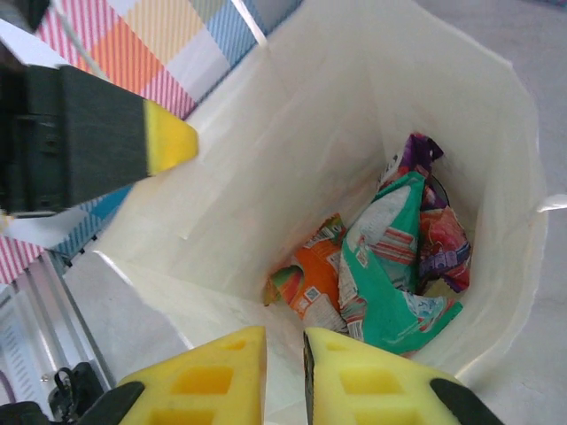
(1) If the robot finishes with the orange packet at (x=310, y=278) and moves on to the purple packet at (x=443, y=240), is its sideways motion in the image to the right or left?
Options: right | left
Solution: right
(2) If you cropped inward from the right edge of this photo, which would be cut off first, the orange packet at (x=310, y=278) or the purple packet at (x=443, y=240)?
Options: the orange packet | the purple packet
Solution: the purple packet
